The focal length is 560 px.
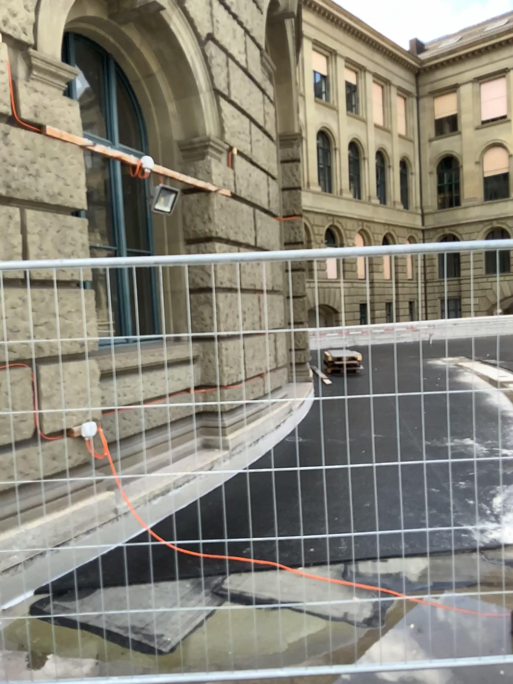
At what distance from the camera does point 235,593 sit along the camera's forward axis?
11.1 ft

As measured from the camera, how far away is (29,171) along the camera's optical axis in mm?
3613

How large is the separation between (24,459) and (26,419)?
0.84 feet

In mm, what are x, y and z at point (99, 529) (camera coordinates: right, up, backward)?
(-1109, -1321, -3932)

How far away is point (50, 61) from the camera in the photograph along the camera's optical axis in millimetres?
3793

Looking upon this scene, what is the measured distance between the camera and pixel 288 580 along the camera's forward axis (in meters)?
3.50

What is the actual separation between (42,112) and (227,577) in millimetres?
3272

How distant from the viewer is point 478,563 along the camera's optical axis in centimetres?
348

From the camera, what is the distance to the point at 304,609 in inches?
125

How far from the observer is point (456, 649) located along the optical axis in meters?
2.81

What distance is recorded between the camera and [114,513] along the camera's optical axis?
4039 mm

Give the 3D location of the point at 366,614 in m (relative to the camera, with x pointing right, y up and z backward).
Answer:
(0.60, -1.51, -3.09)

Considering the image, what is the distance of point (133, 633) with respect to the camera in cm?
301

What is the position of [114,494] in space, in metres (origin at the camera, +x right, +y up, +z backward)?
(-1.03, -1.12, -4.07)

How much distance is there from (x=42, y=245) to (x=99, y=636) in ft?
7.86
